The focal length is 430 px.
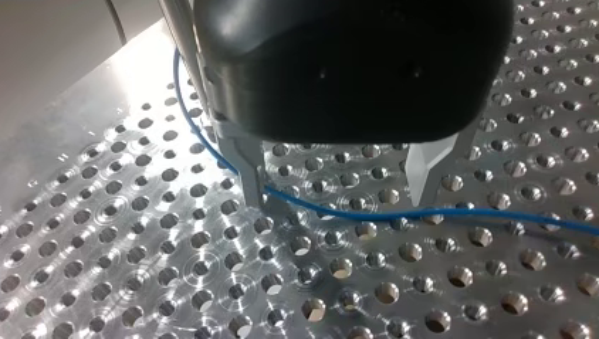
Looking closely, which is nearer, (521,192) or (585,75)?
(521,192)

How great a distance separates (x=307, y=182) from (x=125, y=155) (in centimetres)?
10.1

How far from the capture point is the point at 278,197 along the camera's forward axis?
0.651ft

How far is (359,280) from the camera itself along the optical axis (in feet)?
0.550

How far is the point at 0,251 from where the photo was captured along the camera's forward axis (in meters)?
0.202

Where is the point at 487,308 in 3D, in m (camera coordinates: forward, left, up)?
(0.154, -0.068, -0.050)

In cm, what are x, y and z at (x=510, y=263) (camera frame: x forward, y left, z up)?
(16.3, -8.0, -3.6)

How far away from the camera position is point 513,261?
0.537ft

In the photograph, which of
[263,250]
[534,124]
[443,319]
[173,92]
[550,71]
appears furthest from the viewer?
[173,92]

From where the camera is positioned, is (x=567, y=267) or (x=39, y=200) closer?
(x=567, y=267)

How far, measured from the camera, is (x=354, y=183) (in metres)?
0.198

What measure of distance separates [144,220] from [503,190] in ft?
0.528

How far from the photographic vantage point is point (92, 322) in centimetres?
17.3

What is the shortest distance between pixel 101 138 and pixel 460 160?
0.189 metres

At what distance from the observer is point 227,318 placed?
6.54 inches

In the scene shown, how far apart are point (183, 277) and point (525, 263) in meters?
0.137

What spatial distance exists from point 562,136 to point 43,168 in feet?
0.853

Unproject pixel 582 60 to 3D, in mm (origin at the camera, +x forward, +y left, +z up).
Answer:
(226, -148, 57)

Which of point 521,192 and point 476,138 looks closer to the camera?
point 521,192

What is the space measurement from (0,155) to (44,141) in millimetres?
25

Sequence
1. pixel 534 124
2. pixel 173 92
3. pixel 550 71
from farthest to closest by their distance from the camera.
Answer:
pixel 173 92, pixel 550 71, pixel 534 124

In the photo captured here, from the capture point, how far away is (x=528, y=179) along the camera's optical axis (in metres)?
0.185

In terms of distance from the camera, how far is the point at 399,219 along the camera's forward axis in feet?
0.597
